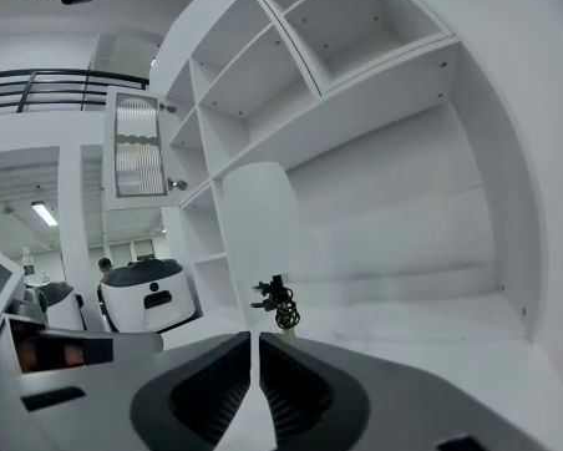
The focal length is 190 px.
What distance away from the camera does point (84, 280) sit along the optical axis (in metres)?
1.042

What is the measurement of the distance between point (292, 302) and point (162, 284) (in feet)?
3.174

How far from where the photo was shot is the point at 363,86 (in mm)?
316

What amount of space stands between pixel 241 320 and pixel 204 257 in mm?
287

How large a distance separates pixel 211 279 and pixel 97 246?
5.202 m

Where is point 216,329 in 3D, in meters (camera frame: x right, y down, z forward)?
(-0.218, 0.359, 0.560)

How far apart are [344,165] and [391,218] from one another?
21.3cm

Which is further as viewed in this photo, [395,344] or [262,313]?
[262,313]

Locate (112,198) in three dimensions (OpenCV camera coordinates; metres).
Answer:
(-0.624, -0.119, 0.540)

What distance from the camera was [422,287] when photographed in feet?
1.511

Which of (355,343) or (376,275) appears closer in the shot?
(355,343)

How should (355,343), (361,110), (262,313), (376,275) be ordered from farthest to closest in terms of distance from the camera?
1. (262,313)
2. (376,275)
3. (361,110)
4. (355,343)

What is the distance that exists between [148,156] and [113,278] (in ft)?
2.413

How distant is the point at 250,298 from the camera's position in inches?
23.34

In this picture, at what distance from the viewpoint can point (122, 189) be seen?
576 mm

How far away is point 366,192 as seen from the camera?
54.9 centimetres

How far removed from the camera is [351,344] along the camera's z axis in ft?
1.168

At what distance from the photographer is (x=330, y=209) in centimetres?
62.2

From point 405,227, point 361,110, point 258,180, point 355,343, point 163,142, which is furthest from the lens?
point 163,142

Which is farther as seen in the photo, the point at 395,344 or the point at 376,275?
the point at 376,275

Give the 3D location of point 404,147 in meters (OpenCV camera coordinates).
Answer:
(0.340, -0.217, 0.474)

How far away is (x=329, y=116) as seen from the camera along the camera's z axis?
407 millimetres

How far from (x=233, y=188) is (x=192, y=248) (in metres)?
0.573
